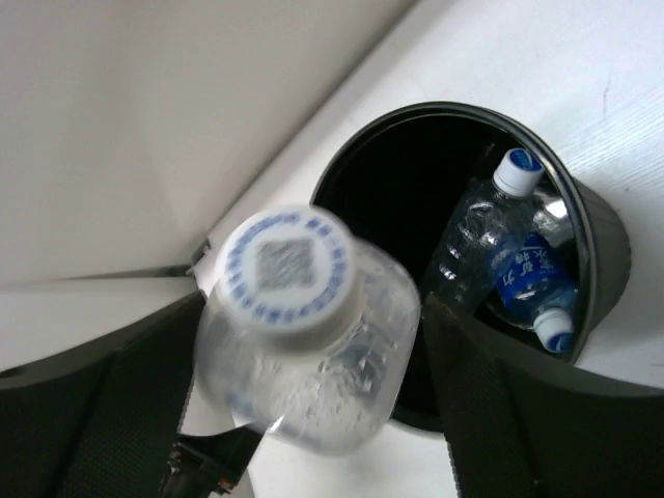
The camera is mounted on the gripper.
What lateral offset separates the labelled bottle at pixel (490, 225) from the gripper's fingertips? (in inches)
5.0 right

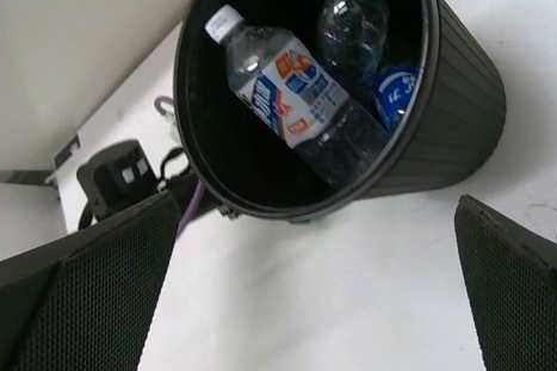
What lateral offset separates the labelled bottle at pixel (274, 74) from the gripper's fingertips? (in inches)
1.7 left

